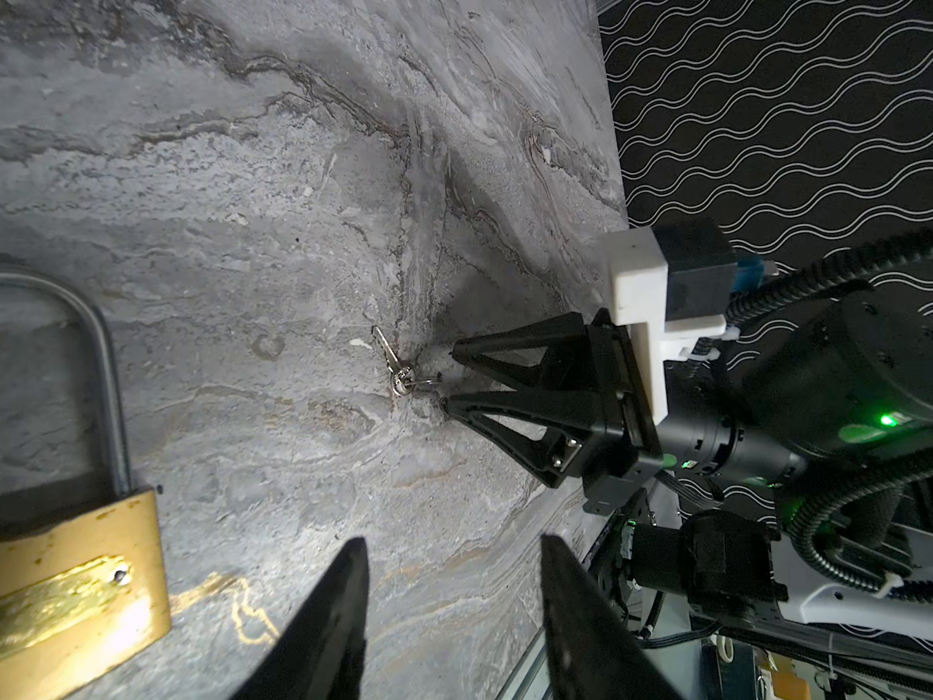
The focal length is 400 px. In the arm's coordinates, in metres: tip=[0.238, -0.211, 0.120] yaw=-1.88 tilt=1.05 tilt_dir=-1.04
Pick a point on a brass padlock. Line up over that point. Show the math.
Brass padlock: pixel (22, 586)
Going straight down, the gripper lands at: (245, 509)
Error right in the picture ≈ -0.063 m
Error up in the picture ≈ -0.010 m
Picture right, in the arm's axes = (cos(yaw), sin(yaw)) = (cos(-1.88), sin(-1.88)) = (-0.304, -0.953)
Picture up, in the arm's axes = (-sin(yaw), cos(yaw)) = (0.953, -0.304)
Move = error right × picture right + error up × picture up = -0.063 × (-0.304, -0.953) + (-0.010) × (0.953, -0.304) = (0.010, 0.063) m
Target = tip + move = (0.238, -0.211) + (0.010, 0.063) = (0.248, -0.148) m
Distance to move = √(0.010² + 0.063²) = 0.064 m
Already lined up (within 0.02 m)? 0.064 ≥ 0.02, so no
